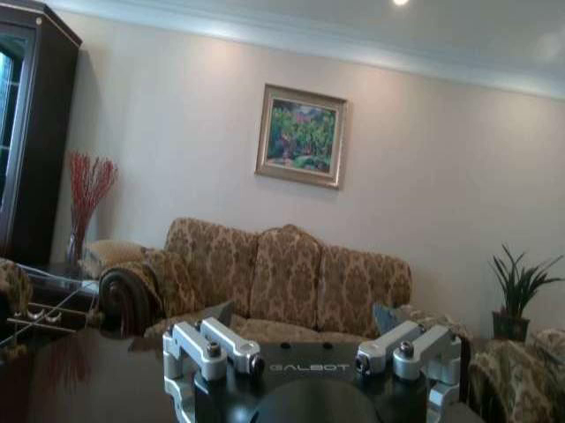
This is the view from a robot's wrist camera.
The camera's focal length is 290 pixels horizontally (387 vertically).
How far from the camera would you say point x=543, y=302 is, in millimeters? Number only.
2647

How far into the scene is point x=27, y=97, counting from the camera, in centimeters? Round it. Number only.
233

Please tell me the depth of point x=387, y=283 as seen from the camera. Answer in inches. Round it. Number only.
92

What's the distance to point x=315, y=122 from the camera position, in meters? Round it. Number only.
2.76

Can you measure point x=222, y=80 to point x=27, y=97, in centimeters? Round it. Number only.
158

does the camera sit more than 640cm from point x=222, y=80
nope

